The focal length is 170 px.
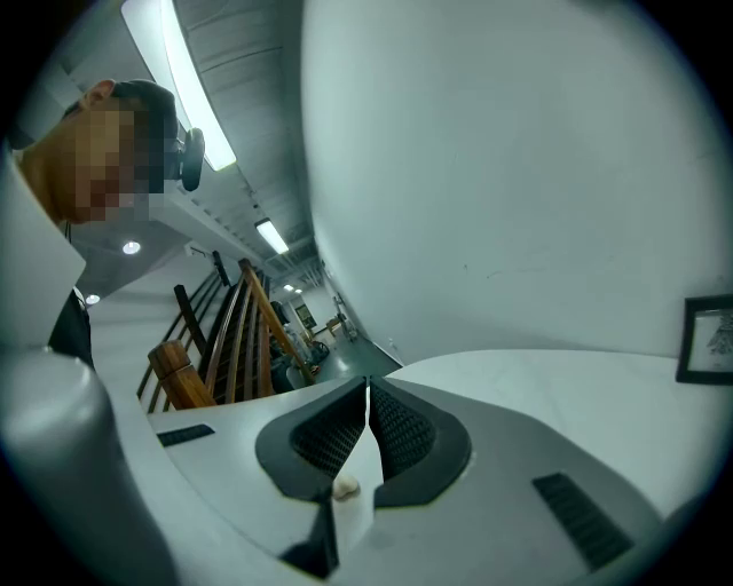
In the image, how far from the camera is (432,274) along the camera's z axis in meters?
0.566

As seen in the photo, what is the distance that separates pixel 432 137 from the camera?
0.951 feet

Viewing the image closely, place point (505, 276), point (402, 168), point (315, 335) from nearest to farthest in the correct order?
point (505, 276) < point (402, 168) < point (315, 335)

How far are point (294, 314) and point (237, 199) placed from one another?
2960 mm

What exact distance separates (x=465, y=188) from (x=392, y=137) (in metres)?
0.261

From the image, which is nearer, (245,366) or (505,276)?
(505,276)

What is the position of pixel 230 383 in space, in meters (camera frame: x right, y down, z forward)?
(-0.953, 0.640, 0.958)

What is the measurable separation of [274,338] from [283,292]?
1715 mm

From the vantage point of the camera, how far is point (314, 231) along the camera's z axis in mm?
2611

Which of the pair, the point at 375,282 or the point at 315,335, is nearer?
the point at 375,282

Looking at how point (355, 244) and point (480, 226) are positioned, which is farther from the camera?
point (355, 244)

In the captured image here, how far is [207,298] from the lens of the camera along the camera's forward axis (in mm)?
3024

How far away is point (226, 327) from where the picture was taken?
1.249 meters

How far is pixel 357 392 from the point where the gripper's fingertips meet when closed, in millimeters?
14

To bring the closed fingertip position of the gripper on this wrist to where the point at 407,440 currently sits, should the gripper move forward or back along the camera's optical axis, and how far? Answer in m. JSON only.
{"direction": "back", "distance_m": 0.038}

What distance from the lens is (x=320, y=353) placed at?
373.5 cm

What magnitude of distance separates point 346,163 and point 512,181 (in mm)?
698

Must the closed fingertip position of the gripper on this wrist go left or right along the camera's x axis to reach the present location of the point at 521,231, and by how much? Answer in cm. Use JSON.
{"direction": "right", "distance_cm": 29.1}

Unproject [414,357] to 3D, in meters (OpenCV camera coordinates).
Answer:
(0.358, 0.475, 1.212)

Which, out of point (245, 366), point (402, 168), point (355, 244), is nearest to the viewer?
point (402, 168)

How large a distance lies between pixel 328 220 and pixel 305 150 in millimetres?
611

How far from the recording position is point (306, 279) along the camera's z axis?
4.022 meters

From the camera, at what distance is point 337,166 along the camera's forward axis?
765 mm

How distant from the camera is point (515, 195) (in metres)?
0.218

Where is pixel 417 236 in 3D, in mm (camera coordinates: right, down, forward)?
(170, -188, 539)

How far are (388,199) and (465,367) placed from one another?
0.575 meters

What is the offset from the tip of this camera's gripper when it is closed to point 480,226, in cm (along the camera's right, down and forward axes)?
(25.4, -19.9, 21.3)
